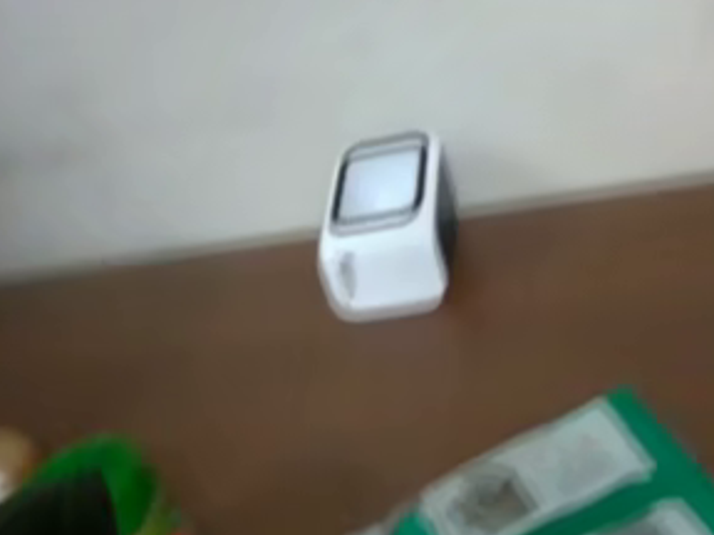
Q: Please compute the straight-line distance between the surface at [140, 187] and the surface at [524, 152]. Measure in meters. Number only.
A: 0.375
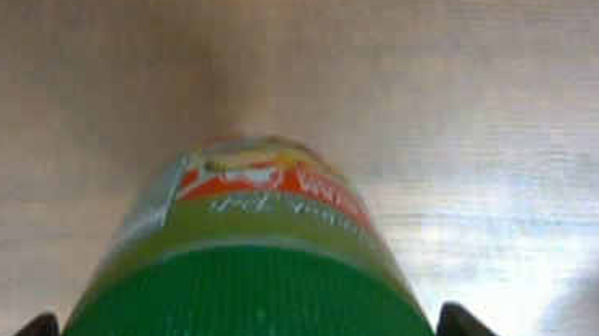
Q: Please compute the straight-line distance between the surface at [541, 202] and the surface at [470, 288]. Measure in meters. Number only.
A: 0.041
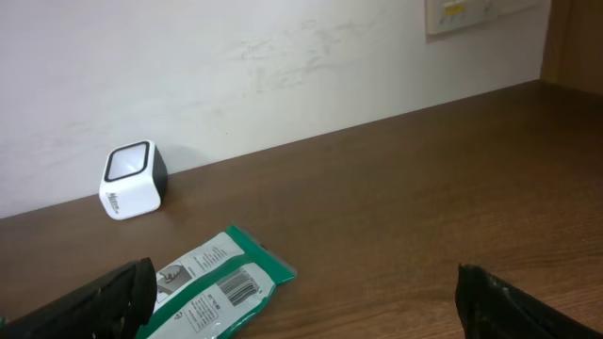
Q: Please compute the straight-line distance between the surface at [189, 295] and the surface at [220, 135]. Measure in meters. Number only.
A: 0.367
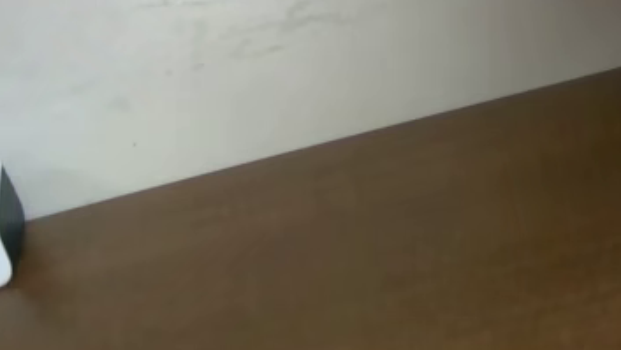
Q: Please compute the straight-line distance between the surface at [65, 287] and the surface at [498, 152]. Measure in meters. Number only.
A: 0.409
